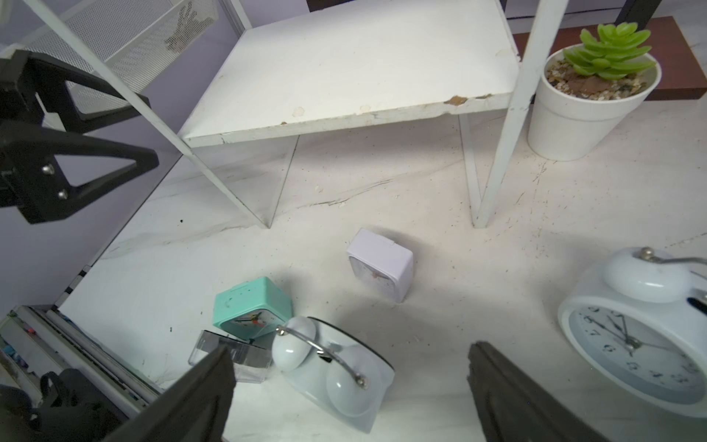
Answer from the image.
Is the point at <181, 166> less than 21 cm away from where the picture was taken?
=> no
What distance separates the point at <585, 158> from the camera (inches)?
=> 11.7 in, roughly.
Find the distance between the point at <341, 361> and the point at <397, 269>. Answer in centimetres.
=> Close to 9.7 cm.
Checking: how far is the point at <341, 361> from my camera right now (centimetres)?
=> That's 15.1 cm.
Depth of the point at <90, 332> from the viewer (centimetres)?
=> 35.7 cm or so.
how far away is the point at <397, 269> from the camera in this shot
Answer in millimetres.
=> 226 mm, roughly.
